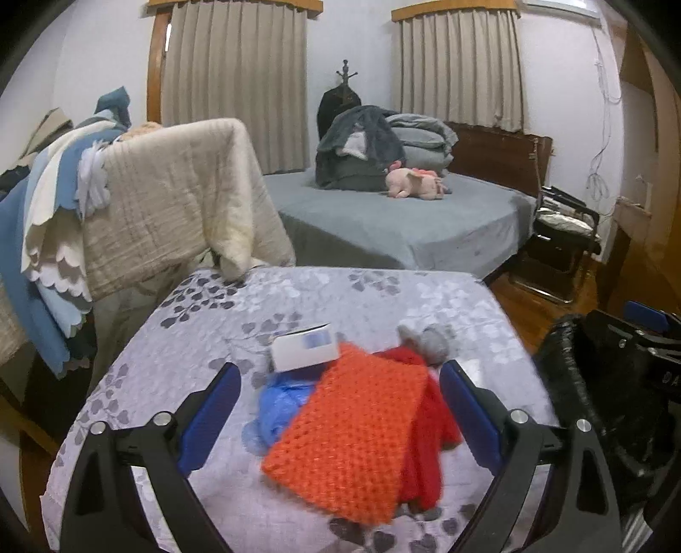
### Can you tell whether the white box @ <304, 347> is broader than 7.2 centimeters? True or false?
False

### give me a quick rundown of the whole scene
It's a bedroom with a cloth-covered table in front, holding an orange textured cloth, a red cloth, a blue crumpled item, a white box and a grey lump. Behind it is a bed with piled bedding and a pink plush toy, with curtains at the back. Blankets and cloths are heaped on the left, and a chair and a black bag-like item are on the right.

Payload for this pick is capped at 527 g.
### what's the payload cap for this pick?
527 g

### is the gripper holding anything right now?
No, the jaws look open and don't appear to be gripping anything.

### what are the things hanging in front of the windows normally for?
They're curtains, used to block light and give privacy.

